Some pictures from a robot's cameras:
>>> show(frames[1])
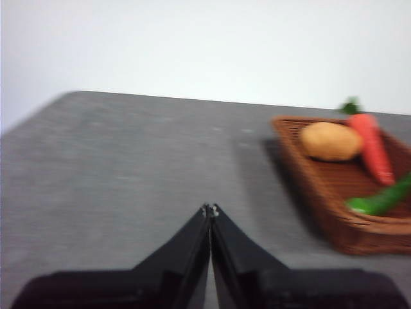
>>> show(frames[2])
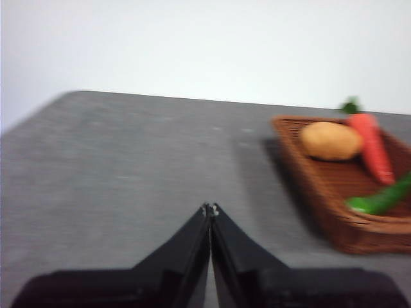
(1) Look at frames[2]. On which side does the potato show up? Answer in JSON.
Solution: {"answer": "right"}
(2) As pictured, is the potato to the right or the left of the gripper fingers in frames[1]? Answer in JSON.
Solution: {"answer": "right"}
